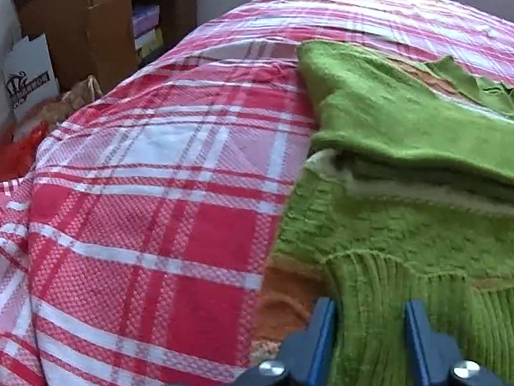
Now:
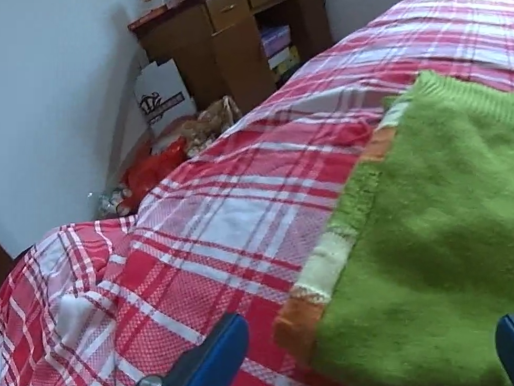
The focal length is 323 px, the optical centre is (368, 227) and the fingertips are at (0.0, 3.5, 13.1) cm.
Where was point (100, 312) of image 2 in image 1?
[3, 260]
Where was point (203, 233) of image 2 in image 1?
[125, 158]
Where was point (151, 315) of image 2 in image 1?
[71, 247]
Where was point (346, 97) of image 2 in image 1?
[256, 46]
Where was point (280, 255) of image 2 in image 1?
[222, 165]
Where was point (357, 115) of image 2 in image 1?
[269, 61]
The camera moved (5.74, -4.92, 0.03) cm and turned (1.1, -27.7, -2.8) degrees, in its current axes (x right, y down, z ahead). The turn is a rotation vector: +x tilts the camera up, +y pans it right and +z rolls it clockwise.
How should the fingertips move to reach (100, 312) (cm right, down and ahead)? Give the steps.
Same point in image 1: (3, 260)
Lens distortion: too large to triangulate
Depth ≈ 16.6 cm
Right of the camera ≈ -19.3 cm
Down from the camera ≈ 6.1 cm
From the fingertips = (right, down, depth) − fingertips = (-19.3, 6.1, 16.6) − (0.0, 3.5, 13.1) = (-19.3, 2.6, 3.5) cm
If I closed now, would that point be between the fingertips? no
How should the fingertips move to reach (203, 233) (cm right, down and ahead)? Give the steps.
Same point in image 1: (125, 158)
Lens distortion: too large to triangulate
Depth ≈ 21.0 cm
Right of the camera ≈ -11.8 cm
Down from the camera ≈ 0.4 cm
From the fingertips = (right, down, depth) − fingertips = (-11.8, 0.4, 21.0) − (0.0, 3.5, 13.1) = (-11.8, -3.1, 7.9) cm
If I closed now, would that point be between the fingertips? no
